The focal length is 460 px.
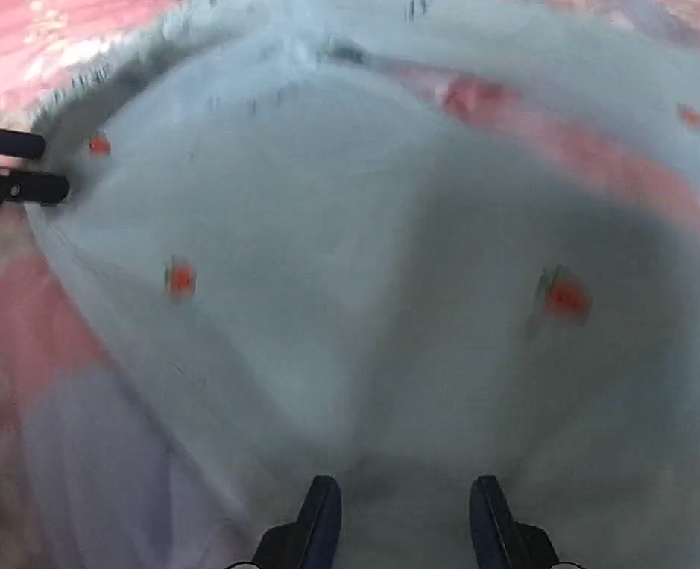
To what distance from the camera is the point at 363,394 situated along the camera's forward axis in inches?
5.21

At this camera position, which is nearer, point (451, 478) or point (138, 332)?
point (451, 478)

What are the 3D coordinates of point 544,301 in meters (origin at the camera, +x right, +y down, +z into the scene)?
(0.065, 0.004, 0.145)

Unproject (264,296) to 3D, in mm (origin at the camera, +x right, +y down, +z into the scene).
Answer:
(-30, 4, 159)

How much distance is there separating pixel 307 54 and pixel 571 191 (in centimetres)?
17.3

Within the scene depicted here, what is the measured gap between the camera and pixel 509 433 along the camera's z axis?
120mm

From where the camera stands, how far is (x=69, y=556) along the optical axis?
11.0cm

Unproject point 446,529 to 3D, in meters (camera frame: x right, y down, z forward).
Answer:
(0.024, 0.063, 0.106)

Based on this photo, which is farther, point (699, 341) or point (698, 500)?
point (699, 341)

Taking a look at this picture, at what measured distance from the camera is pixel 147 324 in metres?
0.158

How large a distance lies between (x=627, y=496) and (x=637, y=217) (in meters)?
0.119

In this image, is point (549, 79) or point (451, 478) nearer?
point (451, 478)

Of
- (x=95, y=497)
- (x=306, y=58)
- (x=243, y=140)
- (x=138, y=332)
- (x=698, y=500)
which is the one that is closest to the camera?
(x=698, y=500)

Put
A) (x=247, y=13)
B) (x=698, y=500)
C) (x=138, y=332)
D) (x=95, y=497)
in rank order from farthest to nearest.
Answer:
(x=247, y=13) > (x=138, y=332) > (x=95, y=497) > (x=698, y=500)

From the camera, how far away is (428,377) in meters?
0.133

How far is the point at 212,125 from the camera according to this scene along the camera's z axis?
0.757 feet

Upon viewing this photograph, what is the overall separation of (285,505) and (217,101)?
0.718ft

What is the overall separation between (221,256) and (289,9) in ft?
0.851

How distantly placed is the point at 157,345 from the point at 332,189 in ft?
0.303

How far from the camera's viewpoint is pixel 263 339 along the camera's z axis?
0.148 m

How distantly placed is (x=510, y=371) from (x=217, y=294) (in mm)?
104

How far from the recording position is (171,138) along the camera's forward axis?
0.757ft

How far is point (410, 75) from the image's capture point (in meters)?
0.237
